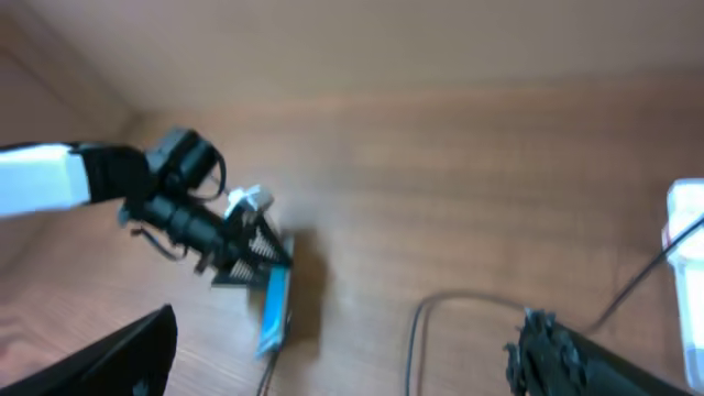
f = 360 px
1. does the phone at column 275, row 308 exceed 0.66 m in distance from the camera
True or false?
false
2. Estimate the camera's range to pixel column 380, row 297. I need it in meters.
0.445 m
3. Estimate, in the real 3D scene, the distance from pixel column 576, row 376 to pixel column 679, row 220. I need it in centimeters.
38.2 cm
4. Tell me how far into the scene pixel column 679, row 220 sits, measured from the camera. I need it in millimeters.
340 mm
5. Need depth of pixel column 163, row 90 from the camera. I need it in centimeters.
90.0 cm
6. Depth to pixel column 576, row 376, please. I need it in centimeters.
7.2 cm
